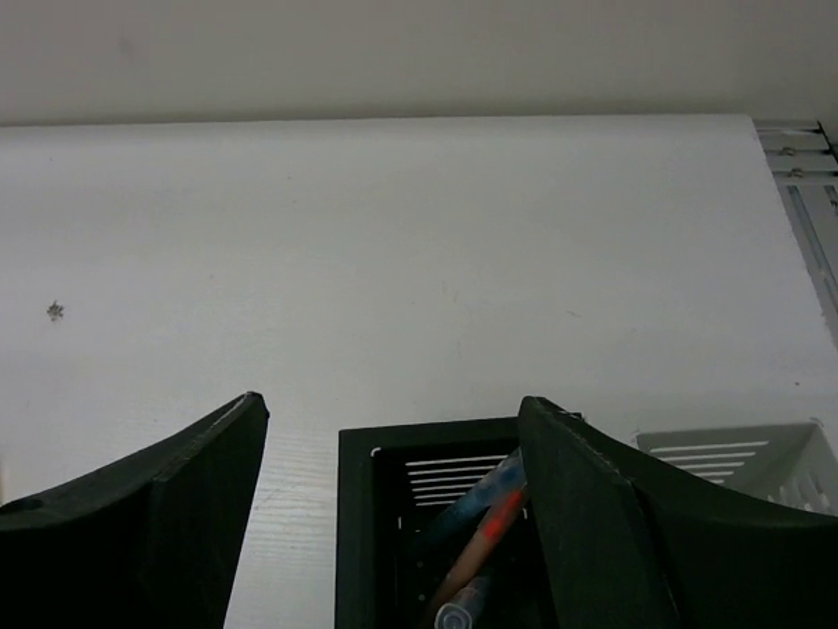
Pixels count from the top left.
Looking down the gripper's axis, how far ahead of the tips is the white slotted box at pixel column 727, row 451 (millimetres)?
38 mm or so.

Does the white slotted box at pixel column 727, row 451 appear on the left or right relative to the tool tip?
From what I can see, right.

